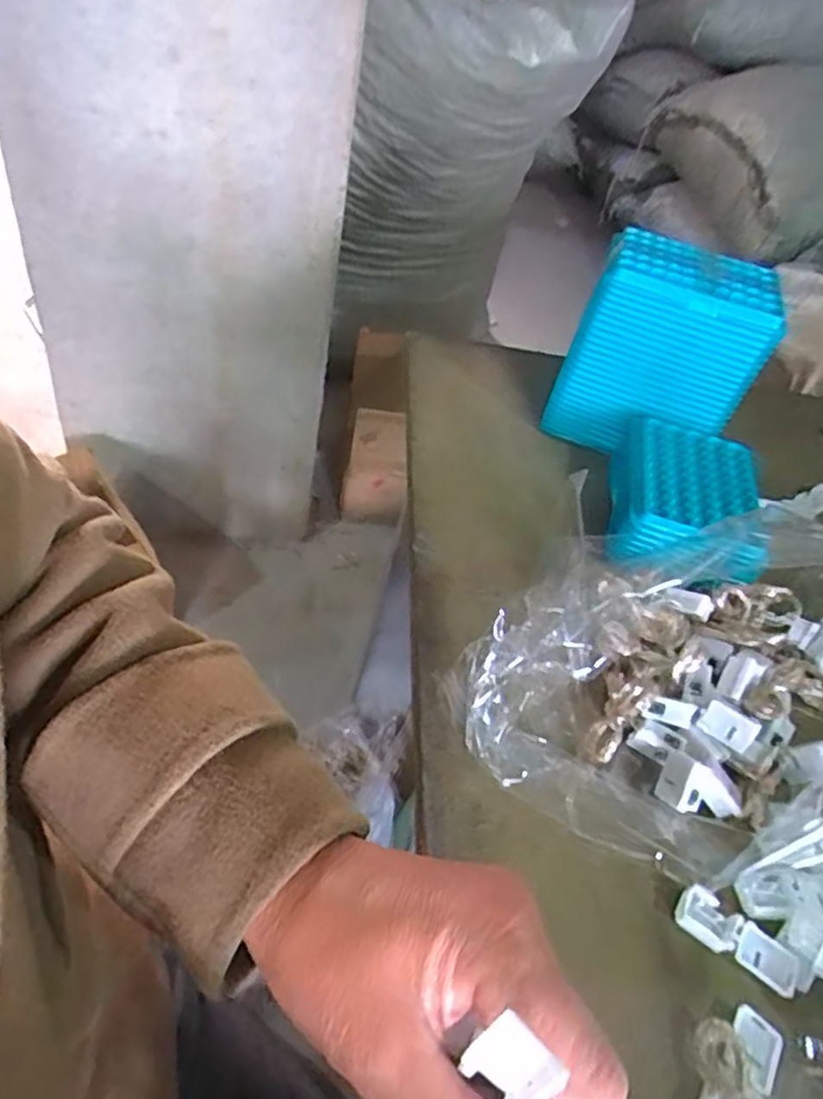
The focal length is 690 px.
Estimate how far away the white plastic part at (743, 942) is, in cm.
31.9
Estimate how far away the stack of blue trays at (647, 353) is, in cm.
51.9
